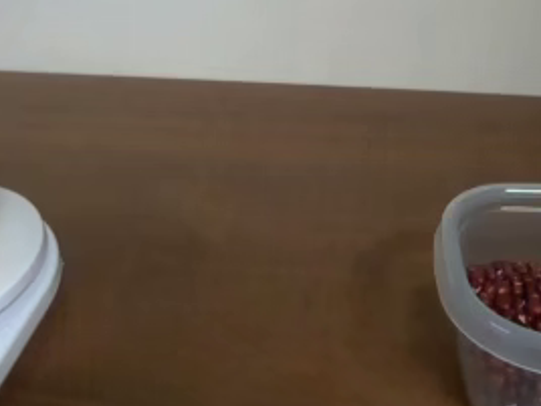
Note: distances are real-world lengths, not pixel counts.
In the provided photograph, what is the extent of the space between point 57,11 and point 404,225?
40.3 cm

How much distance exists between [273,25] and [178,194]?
0.713 ft

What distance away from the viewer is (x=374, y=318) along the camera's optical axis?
0.357 metres

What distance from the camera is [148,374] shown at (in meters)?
0.329

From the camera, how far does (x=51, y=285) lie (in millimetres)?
356

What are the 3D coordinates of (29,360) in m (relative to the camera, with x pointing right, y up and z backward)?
(-0.120, -0.078, -0.339)

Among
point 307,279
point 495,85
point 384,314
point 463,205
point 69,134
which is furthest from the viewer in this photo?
point 495,85

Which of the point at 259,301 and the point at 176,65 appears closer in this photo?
the point at 259,301

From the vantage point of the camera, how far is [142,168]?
1.634 feet

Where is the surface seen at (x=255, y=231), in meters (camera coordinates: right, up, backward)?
(-0.009, -0.018, -0.427)

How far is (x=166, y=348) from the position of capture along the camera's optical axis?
0.343m

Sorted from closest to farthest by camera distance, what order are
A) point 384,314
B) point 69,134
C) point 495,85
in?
point 384,314 → point 69,134 → point 495,85

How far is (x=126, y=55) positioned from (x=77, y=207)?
234 mm

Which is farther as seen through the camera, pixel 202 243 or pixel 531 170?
pixel 531 170

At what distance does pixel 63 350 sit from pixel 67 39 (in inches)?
15.28

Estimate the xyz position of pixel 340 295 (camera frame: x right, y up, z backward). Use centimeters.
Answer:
(4.0, -5.2, -37.3)

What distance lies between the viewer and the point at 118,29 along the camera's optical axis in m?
0.626

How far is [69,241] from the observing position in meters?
0.423

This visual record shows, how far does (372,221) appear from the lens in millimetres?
435

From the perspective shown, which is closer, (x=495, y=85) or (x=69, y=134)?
(x=69, y=134)

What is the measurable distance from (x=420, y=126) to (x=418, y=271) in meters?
0.196

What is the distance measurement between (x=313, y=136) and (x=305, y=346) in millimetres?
236

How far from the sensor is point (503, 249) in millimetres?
327
